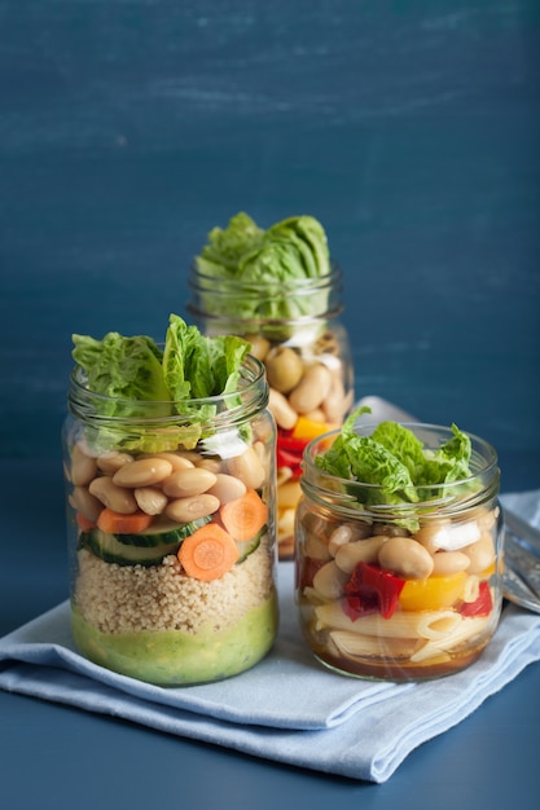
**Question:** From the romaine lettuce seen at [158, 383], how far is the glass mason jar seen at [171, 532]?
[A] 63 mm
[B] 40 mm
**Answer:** A

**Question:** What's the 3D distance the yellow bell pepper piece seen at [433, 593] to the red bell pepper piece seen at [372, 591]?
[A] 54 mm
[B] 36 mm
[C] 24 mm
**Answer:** C

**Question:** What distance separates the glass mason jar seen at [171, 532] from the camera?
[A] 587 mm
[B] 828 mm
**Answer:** B

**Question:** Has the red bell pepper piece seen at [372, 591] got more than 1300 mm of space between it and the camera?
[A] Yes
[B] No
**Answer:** B

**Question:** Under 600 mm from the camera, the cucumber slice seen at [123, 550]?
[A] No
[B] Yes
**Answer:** A

